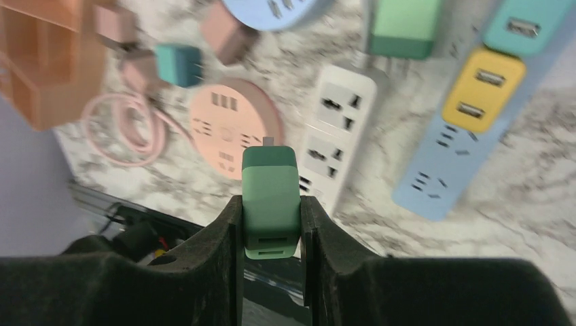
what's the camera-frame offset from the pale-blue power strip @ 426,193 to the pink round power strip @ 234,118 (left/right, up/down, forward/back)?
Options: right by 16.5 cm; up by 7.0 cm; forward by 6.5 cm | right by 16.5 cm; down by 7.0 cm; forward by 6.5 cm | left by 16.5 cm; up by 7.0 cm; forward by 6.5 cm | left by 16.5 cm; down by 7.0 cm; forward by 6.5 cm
left by 16.5 cm; up by 7.0 cm; forward by 6.5 cm
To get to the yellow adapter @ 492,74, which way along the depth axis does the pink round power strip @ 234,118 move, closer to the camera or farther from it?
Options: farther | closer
closer
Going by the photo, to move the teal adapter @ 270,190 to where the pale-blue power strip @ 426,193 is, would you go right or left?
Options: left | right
right
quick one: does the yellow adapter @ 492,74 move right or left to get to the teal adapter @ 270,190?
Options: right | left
left
